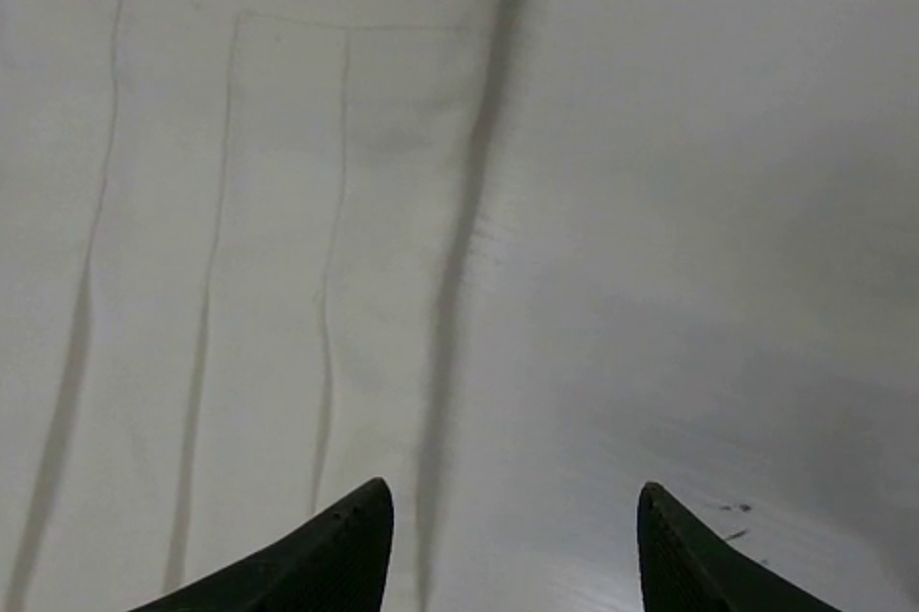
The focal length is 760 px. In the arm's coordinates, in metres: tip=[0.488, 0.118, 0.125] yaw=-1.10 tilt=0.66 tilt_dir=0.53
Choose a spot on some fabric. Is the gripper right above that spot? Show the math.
Fabric: at (188, 168)
Going straight down, the gripper lands at: (540, 391)
Offset right in the image ~ -0.112 m
Offset up in the image ~ 0.071 m
Image right, in the arm's axes = (cos(yaw), sin(yaw)) = (cos(-1.10), sin(-1.10)) = (0.454, -0.891)
Image up, in the arm's axes = (-sin(yaw), cos(yaw)) = (0.891, 0.454)
Move = offset right * image right + offset up * image up = -0.112 * (0.454, -0.891) + 0.071 * (0.891, 0.454) = (0.012, 0.132) m
Target = tip + move = (0.488, 0.118) + (0.012, 0.132) = (0.500, 0.250) m
Length of the move = sqrt(0.012**2 + 0.132**2) = 0.133 m
Lined up (within 0.02 m)? 0.133 >= 0.02, so no
